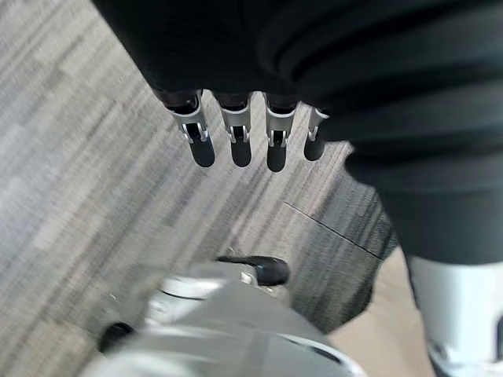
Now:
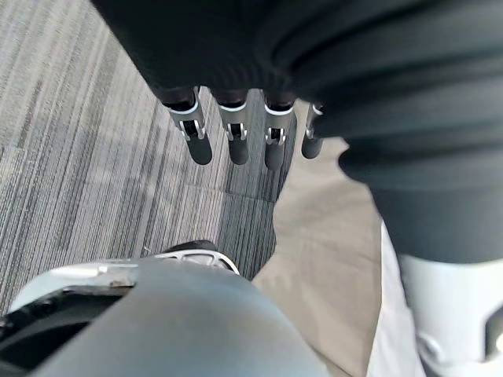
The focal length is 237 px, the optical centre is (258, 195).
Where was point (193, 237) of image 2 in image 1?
[274, 254]
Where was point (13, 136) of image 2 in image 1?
[166, 121]
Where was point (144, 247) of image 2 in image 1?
[230, 248]
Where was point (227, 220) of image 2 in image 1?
[309, 249]
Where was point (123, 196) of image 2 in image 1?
[230, 196]
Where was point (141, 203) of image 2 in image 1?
[242, 206]
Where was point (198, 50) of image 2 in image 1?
on the gripper
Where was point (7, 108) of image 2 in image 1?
hidden
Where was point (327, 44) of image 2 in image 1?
on the gripper
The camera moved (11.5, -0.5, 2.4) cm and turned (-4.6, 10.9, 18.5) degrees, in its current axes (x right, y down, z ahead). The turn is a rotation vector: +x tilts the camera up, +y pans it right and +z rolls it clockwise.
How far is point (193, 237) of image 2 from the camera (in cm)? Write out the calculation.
In image 1: (274, 254)
Lens distortion: small
Without the rotation = (274, 254) rotated by (4.6, -10.9, -18.5) degrees = (244, 234)
Parallax in x = 244 − 193 = 51 px
Pixels from centre = 244 − 258 = -14 px
Depth = (focal length × move right − pixels from centre × move ahead) ÷ parallax = (237 × 11.5 − (-14) × 2.4) ÷ 51 = (2725.5 − (-33.6)) ÷ 51 = 2759.1 ÷ 51 = 54.1 cm
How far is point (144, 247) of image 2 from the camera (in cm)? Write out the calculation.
In image 1: (230, 248)
Lens distortion: small
Without the rotation = (230, 248) rotated by (4.6, -10.9, -18.5) degrees = (200, 244)
Parallax in x = 200 − 144 = 56 px
Pixels from centre = 200 − 258 = -58 px
Depth = (focal length × move right − pixels from centre × move ahead) ÷ parallax = (237 × 11.5 − (-58) × 2.4) ÷ 56 = (2725.5 − (-139.2)) ÷ 56 = 2864.7 ÷ 56 = 51.2 cm
